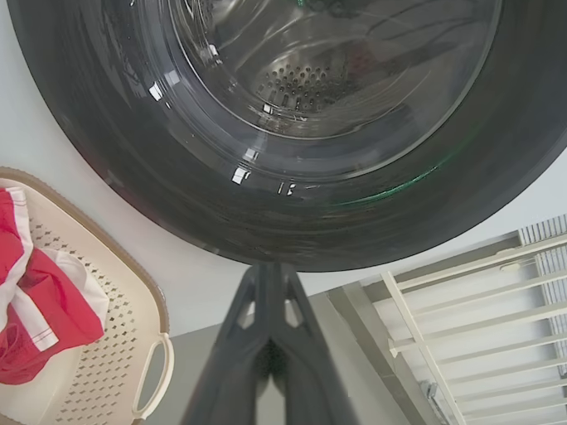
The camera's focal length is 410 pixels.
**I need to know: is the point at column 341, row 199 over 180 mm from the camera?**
yes

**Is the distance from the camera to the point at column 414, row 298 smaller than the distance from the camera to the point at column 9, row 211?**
no

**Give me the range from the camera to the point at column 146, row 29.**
about 394 mm

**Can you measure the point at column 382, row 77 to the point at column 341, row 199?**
about 126 mm

